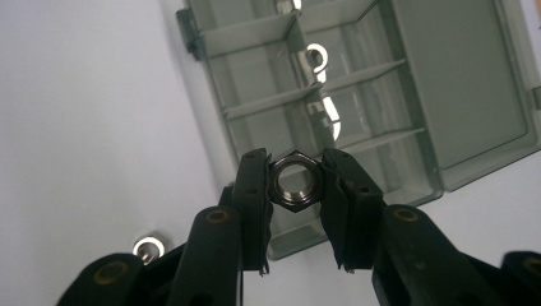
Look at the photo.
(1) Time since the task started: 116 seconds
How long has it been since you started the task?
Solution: 116 seconds
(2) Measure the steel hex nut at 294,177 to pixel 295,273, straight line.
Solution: About 8 centimeters apart.
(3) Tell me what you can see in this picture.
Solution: My black gripper is holding a hex nut above an open grey plastic box with compartments, with another shiny metal nut lying on the white surface to the left.
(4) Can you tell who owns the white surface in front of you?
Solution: No, I can't tell who owns it from the photo.
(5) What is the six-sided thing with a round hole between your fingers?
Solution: It's a metal hex nut.
